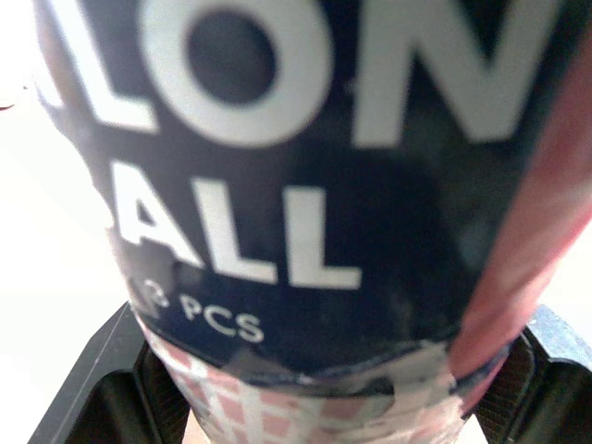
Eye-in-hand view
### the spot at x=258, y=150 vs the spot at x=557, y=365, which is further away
the spot at x=557, y=365

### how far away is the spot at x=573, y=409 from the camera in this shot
6 centimetres

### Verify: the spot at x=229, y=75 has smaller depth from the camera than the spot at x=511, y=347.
yes

